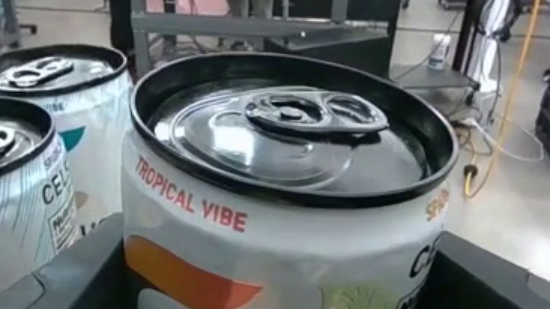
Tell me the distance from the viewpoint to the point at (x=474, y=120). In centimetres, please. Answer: 289.1
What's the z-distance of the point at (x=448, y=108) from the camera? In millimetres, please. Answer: 3040
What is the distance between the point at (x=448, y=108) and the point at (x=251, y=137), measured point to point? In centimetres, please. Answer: 315.1
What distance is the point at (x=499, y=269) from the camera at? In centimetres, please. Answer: 8.0
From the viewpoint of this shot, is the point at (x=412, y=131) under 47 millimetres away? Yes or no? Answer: No.
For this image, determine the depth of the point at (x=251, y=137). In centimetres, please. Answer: 7.8
